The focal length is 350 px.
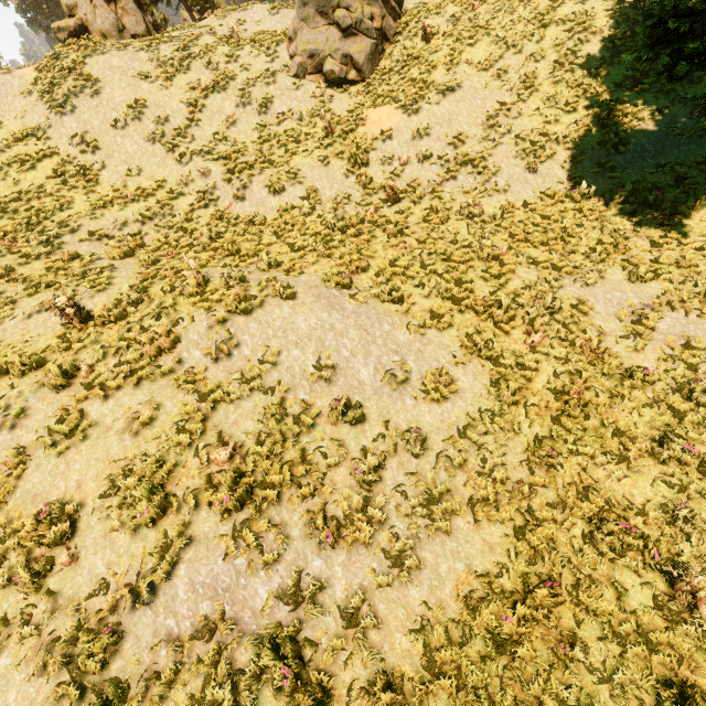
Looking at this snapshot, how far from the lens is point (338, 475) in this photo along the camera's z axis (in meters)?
6.01

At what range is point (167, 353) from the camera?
7207mm

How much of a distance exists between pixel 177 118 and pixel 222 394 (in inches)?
514

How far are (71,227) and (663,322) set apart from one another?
16.7 m

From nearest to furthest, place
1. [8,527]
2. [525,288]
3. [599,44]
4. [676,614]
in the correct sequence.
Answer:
[676,614], [8,527], [525,288], [599,44]

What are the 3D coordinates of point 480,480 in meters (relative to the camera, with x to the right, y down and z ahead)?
(2.25, 2.25, 6.24)

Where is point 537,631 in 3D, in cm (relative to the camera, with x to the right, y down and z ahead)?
(259, 390, 494)

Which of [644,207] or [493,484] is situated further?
[644,207]

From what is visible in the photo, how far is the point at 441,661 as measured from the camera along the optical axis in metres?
4.59

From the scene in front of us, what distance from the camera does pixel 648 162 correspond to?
1123 cm

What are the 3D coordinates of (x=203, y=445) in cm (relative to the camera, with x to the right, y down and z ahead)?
(-257, 159, 608)

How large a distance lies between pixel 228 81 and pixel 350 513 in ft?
56.2

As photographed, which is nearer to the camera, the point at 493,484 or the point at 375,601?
the point at 375,601

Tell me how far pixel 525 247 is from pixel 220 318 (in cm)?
861

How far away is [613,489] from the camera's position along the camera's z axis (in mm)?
6137

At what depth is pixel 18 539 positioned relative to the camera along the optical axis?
17.5 feet

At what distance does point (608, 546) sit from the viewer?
5590mm

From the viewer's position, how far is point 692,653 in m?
4.66

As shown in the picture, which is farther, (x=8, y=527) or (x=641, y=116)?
(x=641, y=116)

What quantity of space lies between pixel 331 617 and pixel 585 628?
3.58 meters

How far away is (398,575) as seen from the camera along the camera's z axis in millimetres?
5219

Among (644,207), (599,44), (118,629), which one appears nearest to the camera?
(118,629)

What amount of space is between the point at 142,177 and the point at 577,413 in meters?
15.6
